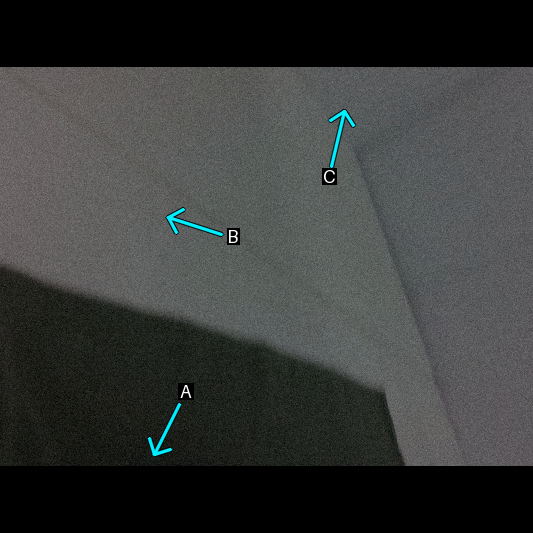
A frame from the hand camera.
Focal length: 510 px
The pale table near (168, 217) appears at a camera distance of 39.1 centimetres.
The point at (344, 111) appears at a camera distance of 116.4 centimetres.
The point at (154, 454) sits 27.7 centimetres from the camera.
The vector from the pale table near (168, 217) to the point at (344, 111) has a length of 87.8 centimetres.
